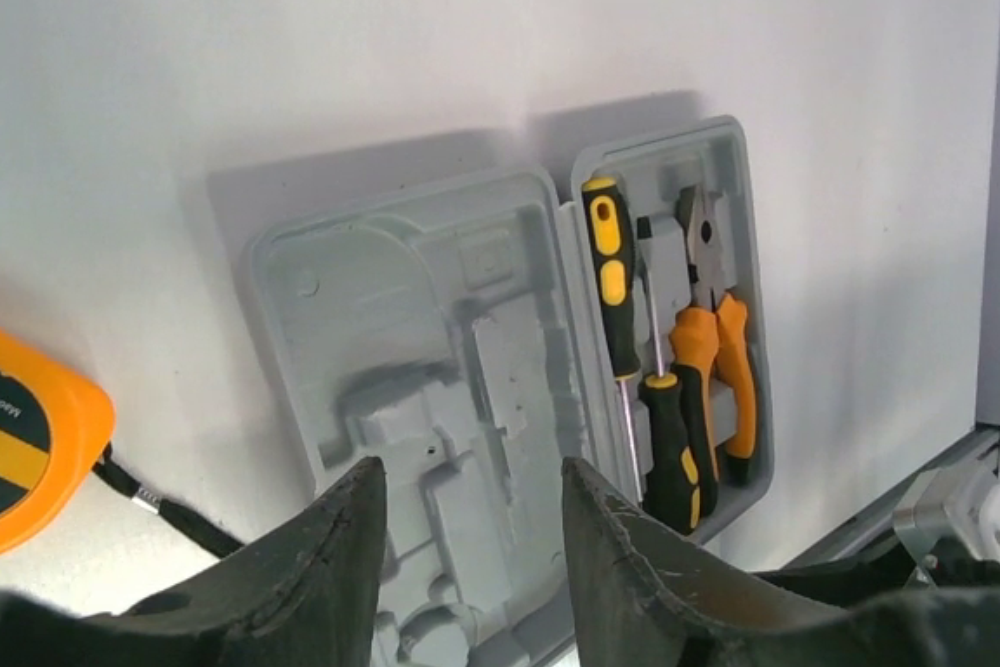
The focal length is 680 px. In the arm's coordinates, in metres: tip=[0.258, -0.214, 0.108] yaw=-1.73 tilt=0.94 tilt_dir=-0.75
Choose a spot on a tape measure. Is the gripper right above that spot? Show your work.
Tape measure: at (16, 428)
Where the gripper would land: (300, 414)
Offset right in the image ≈ -0.079 m
Offset up in the image ≈ 0.009 m (as if seen from straight overhead; perspective puts the point's pixel below the landing spot)
Image right, in the arm's axes = (cos(yaw), sin(yaw)) = (cos(-1.73), sin(-1.73)) = (-0.159, -0.987)
Image up, in the arm's axes = (-sin(yaw), cos(yaw)) = (0.987, -0.159)
Move = offset right · image right + offset up · image up = -0.079 · (-0.159, -0.987) + 0.009 · (0.987, -0.159) = (0.021, 0.077) m
New position = tip + move = (0.258, -0.214) + (0.021, 0.077) = (0.279, -0.137) m
Length of the move = √(0.021² + 0.077²) = 0.080 m
Lined up (within 0.02 m)? 0.080 ≥ 0.02, so no
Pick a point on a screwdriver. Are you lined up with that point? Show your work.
Screwdriver: at (606, 211)
Where the gripper would land: (300, 414)
Offset right in the image ≈ 0.120 m
Offset up in the image ≈ 0.072 m
Image right, in the arm's axes = (cos(yaw), sin(yaw)) = (cos(-1.73), sin(-1.73)) = (-0.159, -0.987)
Image up, in the arm's axes = (-sin(yaw), cos(yaw)) = (0.987, -0.159)
Move = offset right · image right + offset up · image up = 0.120 · (-0.159, -0.987) + 0.072 · (0.987, -0.159) = (0.052, -0.130) m
New position = tip + move = (0.258, -0.214) + (0.052, -0.130) = (0.310, -0.344) m
Length of the move = √(0.052² + (-0.130)²) = 0.140 m
Lined up (within 0.02 m)? 0.140 ≥ 0.02, so no
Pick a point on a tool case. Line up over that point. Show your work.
Tool case: at (433, 336)
Where the gripper would land: (300, 414)
Offset right in the image ≈ 0.052 m
Offset up in the image ≈ 0.025 m
Image right, in the arm's axes = (cos(yaw), sin(yaw)) = (cos(-1.73), sin(-1.73)) = (-0.159, -0.987)
Image up, in the arm's axes = (-sin(yaw), cos(yaw)) = (0.987, -0.159)
Move = offset right · image right + offset up · image up = 0.052 · (-0.159, -0.987) + 0.025 · (0.987, -0.159) = (0.016, -0.055) m
New position = tip + move = (0.258, -0.214) + (0.016, -0.055) = (0.274, -0.269) m
Length of the move = √(0.016² + (-0.055)²) = 0.057 m
Already lined up (within 0.02 m)? 0.057 ≥ 0.02, so no
